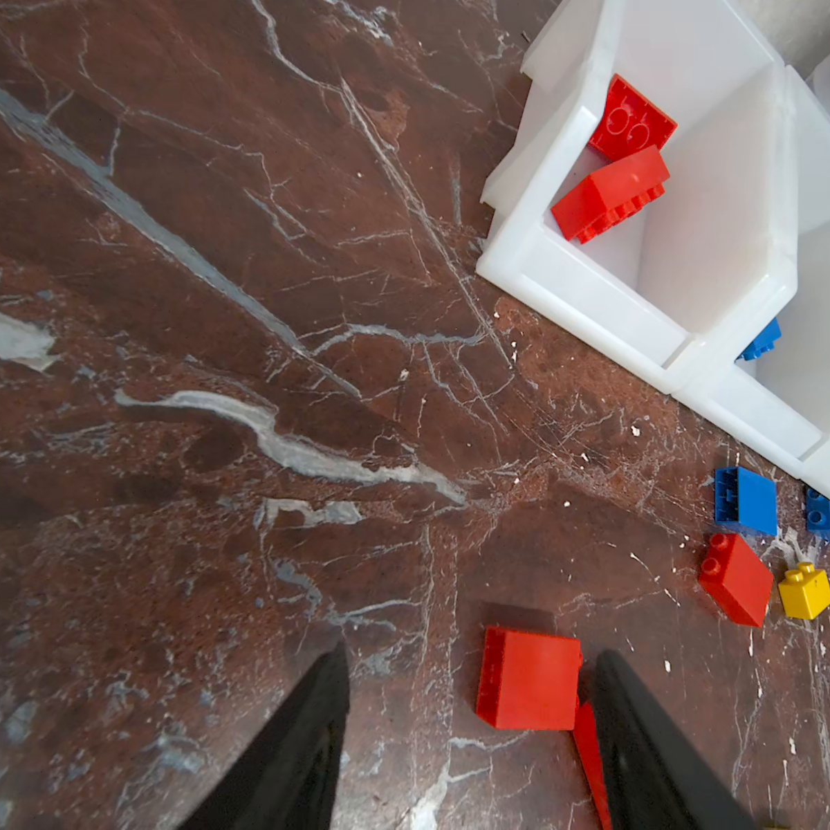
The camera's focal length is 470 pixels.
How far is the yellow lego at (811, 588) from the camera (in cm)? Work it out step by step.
True size: about 3.4 cm
Edges: (781, 599), (829, 583)
Apparent size = sqrt((829 - 781)^2 + (599 - 583)^2) = 51 px
Depth = focal length * true size / apparent size = 470 * 3.4 / 51 = 31.3 cm
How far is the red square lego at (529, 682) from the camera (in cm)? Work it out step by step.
True size: about 4.0 cm
Edges: (481, 675), (576, 689)
Apparent size = sqrt((576 - 481)^2 + (689 - 675)^2) = 96 px
Depth = focal length * true size / apparent size = 470 * 4.0 / 96 = 19.6 cm
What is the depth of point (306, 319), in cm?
18.0
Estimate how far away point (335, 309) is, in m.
0.19
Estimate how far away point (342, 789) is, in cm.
15.7
